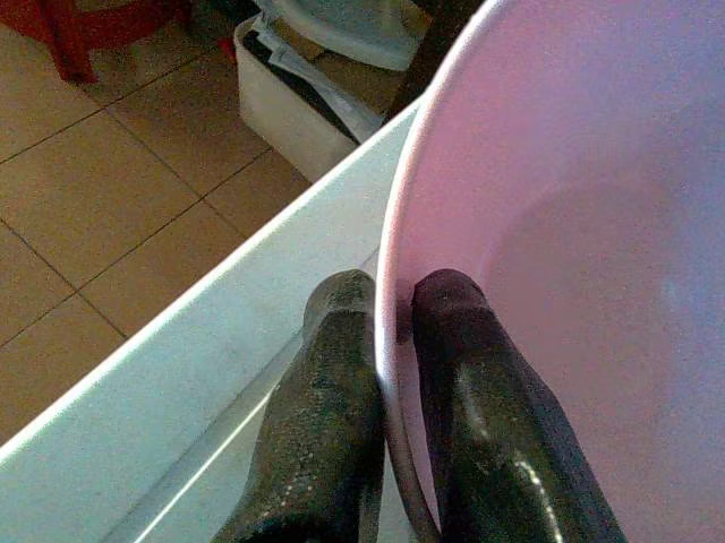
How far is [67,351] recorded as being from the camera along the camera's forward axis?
0.72 metres

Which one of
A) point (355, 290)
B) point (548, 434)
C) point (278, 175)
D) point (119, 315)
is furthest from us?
point (278, 175)

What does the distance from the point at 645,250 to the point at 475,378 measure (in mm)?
88

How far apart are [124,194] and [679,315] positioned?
889mm

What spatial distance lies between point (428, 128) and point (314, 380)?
43 mm

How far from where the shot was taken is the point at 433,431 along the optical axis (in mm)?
69

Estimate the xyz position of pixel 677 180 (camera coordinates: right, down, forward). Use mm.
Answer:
(84, -23, 121)

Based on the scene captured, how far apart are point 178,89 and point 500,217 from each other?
3.203ft

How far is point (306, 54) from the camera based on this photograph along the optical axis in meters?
0.74

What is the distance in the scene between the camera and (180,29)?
38.66 inches

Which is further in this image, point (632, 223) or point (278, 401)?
point (632, 223)

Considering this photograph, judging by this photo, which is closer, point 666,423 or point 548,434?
point 548,434

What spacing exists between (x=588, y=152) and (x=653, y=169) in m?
0.02

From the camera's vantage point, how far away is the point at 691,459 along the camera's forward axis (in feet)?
0.38

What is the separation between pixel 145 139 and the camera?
2.868ft

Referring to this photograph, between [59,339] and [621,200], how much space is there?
0.82 metres

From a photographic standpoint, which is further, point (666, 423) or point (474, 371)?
point (666, 423)

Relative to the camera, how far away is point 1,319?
712 millimetres

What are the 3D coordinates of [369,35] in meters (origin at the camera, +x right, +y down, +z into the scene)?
(0.012, -0.377, 0.742)

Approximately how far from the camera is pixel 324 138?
78.5 centimetres

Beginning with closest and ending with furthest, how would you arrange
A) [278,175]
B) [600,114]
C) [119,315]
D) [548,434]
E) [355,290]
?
[548,434], [355,290], [600,114], [119,315], [278,175]

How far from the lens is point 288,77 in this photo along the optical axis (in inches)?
29.57

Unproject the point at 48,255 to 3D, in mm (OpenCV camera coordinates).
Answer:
(-526, -21, 764)
